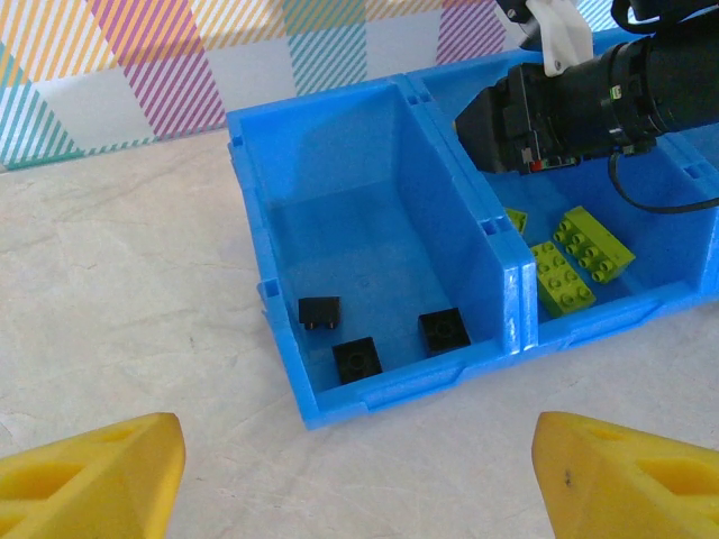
**Question:** Of the two objects the black one-stud square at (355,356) and the eight-stud lime-green brick at (600,253), which is at the greater distance from the gripper's fingertips?
**Answer:** eight-stud lime-green brick

**Question:** Which way do you shift the gripper sideways to widen the gap between it and the tiny black squarish plastic brick at (318,311)?
**Answer:** right

